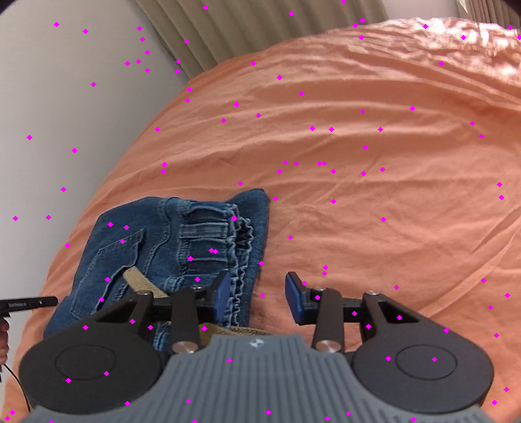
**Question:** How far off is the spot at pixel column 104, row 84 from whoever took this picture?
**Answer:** 39.9 inches.

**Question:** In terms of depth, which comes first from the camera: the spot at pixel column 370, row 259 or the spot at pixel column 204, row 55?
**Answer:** The spot at pixel column 370, row 259.

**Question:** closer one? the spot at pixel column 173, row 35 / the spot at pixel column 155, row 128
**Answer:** The spot at pixel column 155, row 128.

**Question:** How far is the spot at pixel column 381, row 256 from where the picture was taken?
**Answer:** 6.4 inches.

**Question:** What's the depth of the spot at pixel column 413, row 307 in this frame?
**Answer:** 5.1 inches.

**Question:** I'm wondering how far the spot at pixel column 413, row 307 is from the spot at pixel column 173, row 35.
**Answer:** 78.8 inches.

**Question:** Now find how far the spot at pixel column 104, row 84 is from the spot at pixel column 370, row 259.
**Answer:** 59.5 inches.

